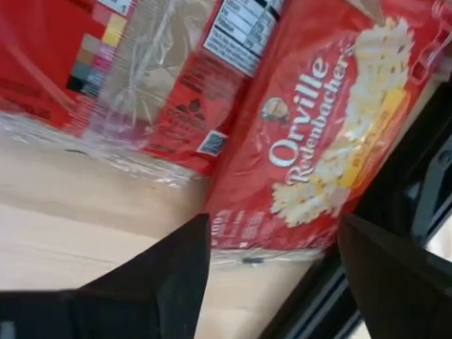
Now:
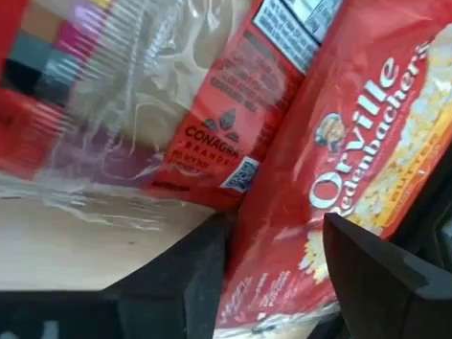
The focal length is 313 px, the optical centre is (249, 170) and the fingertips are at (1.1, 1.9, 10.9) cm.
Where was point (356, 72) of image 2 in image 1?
[291, 69]
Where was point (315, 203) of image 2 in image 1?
[275, 162]
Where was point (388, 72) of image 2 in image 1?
[319, 67]
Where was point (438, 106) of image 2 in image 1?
[380, 89]
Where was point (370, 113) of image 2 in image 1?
[309, 96]
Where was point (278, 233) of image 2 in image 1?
[249, 181]
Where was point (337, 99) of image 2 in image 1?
[277, 88]
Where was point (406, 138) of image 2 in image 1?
[352, 114]
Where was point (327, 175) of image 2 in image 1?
[281, 142]
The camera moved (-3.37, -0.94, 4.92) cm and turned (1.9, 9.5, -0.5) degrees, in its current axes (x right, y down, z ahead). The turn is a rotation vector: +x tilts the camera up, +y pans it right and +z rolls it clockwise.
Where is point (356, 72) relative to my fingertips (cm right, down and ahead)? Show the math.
In image 1: (291, 69)
Lens distortion: small
Without the rotation = (291, 69) rotated by (-1.9, -9.5, 0.5) degrees = (240, 81)
Shift in x = 240 - 356 = -116 px
Pixels from centre = 240 - 249 = -9 px
Depth = (focal length * move right - pixels from centre * move ahead) / shift = (313 * (-3.37) - (-9) * 4.92) / (-116) = (-1054.81 - (-44.28)) / (-116) = -1010.53 / (-116) = 8.7 cm
Right of the camera = (x - centre x) * depth / focal length = (356 - 249) * 8.7 / 313 = 3.0 cm
Down from the camera = (y - centre y) * depth / focal length = (72 - 170) * 8.7 / 313 = -2.7 cm
From the fingertips = (right, down, depth) - fingertips = (3.0, -2.7, 8.7) - (1.1, 1.9, 10.9) = (1.9, -4.6, -2.2) cm
Would closing now pinch that exact spot? no
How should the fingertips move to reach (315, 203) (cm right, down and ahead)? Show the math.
In image 1: (275, 162)
Lens distortion: small
Without the rotation = (275, 162) rotated by (-1.9, -9.5, 0.5) degrees = (223, 172)
Shift in x = 223 - 315 = -92 px
Pixels from centre = 223 - 249 = -26 px
Depth = (focal length * move right - pixels from centre * move ahead) / shift = (313 * (-3.37) - (-26) * 4.92) / (-92) = (-1054.81 - (-127.92)) / (-92) = -926.89 / (-92) = 10.1 cm
Right of the camera = (x - centre x) * depth / focal length = (315 - 249) * 10.1 / 313 = 2.1 cm
Down from the camera = (y - centre y) * depth / focal length = (203 - 170) * 10.1 / 313 = 1.1 cm
From the fingertips = (right, down, depth) - fingertips = (2.1, 1.1, 10.1) - (1.1, 1.9, 10.9) = (1.0, -0.8, -0.8) cm
Would closing now pinch that exact spot? maybe
